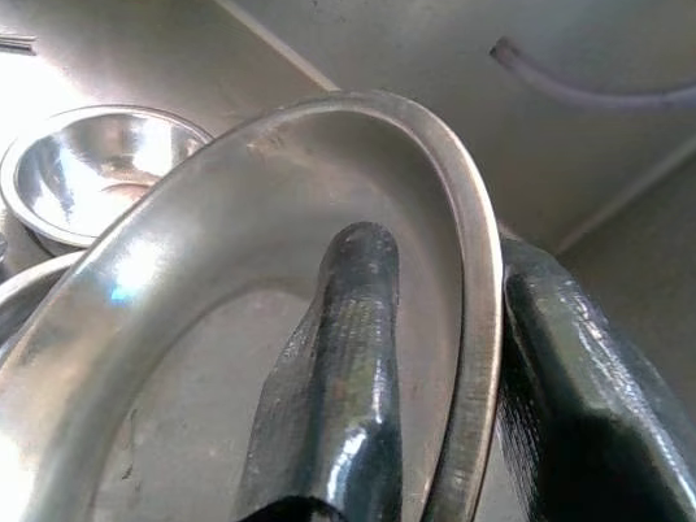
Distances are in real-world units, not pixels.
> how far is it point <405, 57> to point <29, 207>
26.5 cm
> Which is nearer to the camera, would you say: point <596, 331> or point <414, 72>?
point <596, 331>
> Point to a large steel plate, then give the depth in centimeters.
<216, 333>, 18.8 cm
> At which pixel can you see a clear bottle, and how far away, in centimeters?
no clear bottle visible
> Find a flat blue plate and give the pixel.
not in this picture
